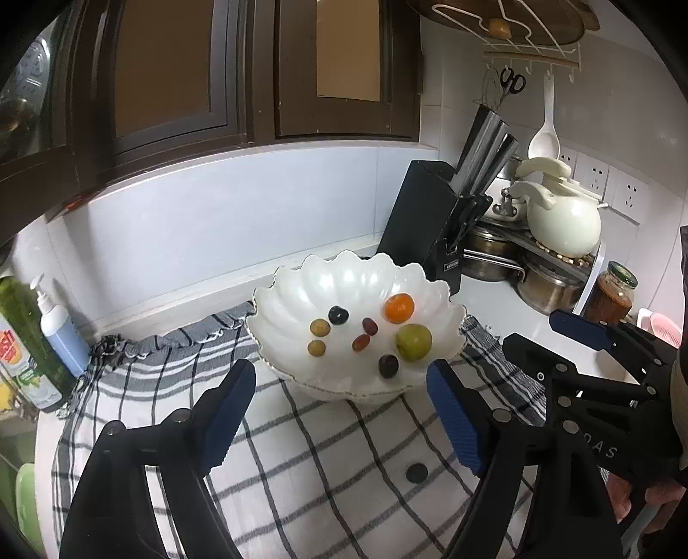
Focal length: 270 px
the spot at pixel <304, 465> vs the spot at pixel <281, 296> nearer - the spot at pixel <304, 465>
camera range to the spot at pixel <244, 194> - 36.7 centimeters
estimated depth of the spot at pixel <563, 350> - 33.7 centimeters
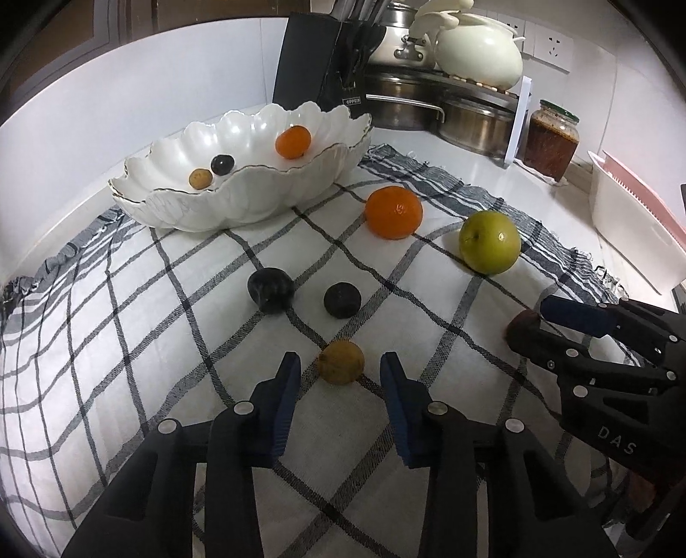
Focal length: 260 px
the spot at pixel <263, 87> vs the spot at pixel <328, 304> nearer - the spot at pixel <328, 304>
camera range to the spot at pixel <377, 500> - 9.1 centimeters
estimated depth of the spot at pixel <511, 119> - 30.2 centimeters
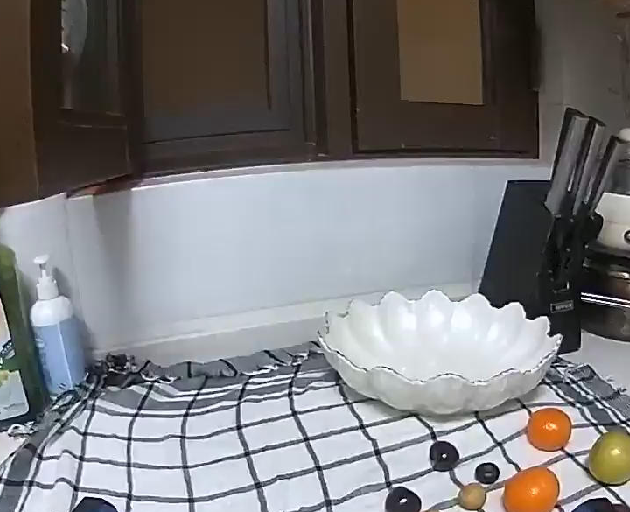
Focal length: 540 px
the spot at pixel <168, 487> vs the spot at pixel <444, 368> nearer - the spot at pixel <168, 487>
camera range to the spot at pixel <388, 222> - 78.3 centimeters
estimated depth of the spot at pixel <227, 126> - 83.6 centimeters
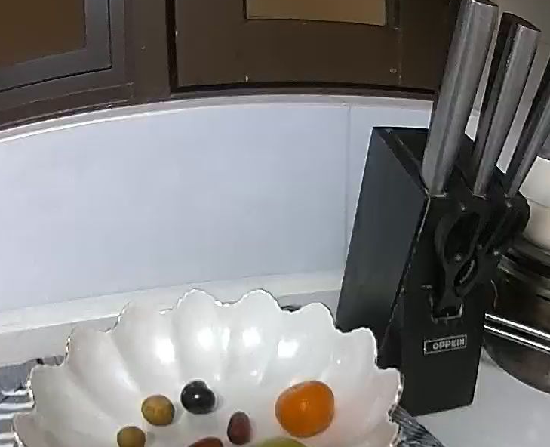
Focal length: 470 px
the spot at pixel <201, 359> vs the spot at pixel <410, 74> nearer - the spot at pixel <201, 359>
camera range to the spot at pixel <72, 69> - 53.6 centimeters
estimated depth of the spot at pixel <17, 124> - 46.4 centimeters
